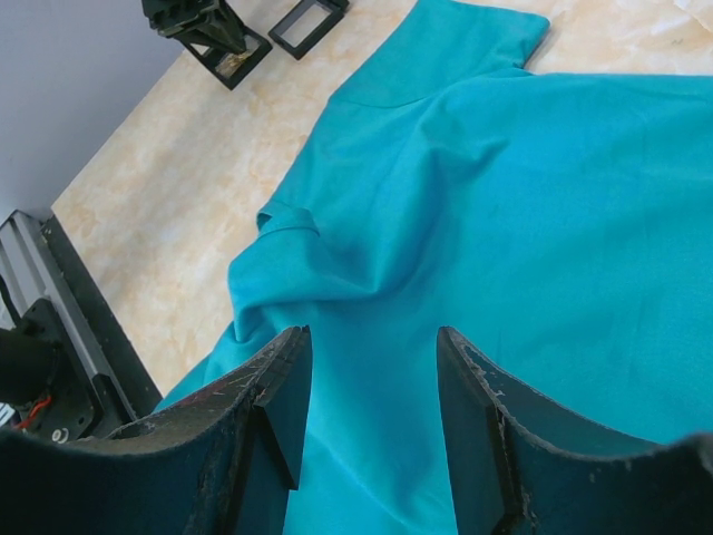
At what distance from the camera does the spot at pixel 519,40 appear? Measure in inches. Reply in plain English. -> The camera sees the spot at pixel 519,40 at a depth of 14.1 in.
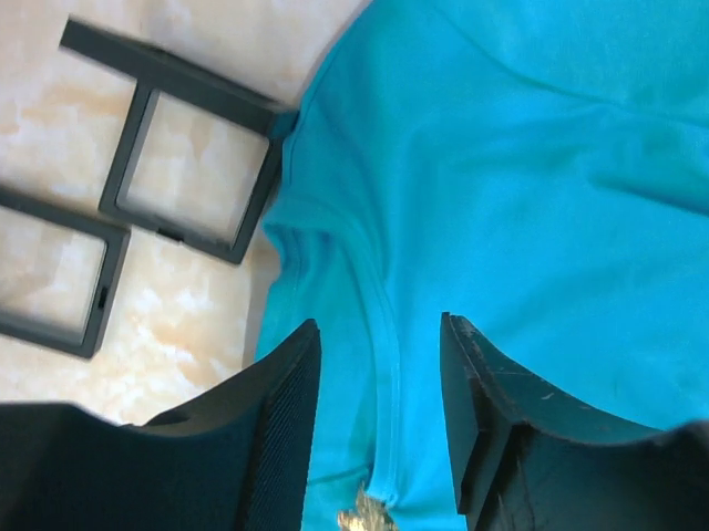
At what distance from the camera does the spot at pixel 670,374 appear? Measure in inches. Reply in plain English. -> The camera sees the spot at pixel 670,374 at a depth of 10.3 in.
